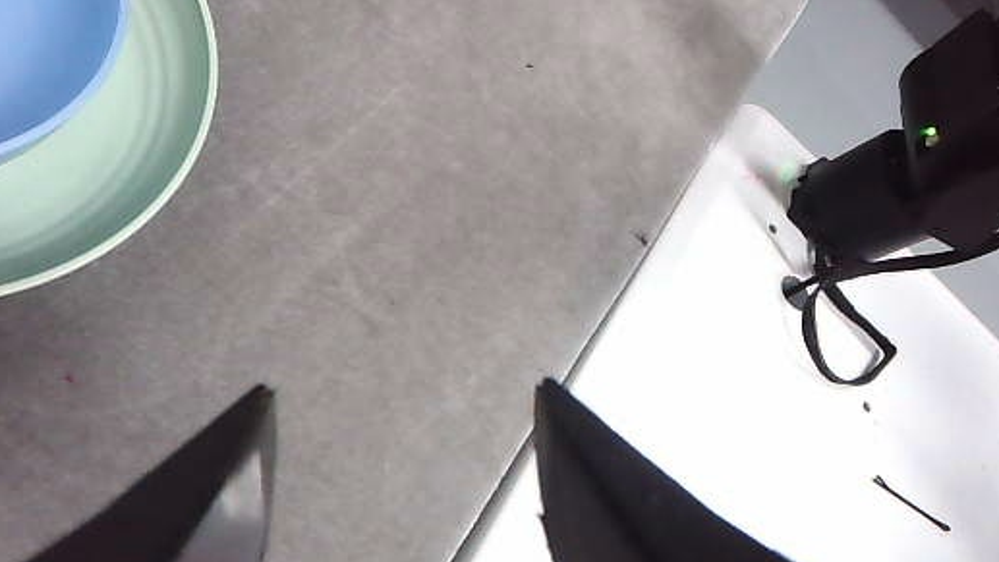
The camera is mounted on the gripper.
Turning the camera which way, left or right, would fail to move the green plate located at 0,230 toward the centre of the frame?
Right.

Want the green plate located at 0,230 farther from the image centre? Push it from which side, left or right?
Right.

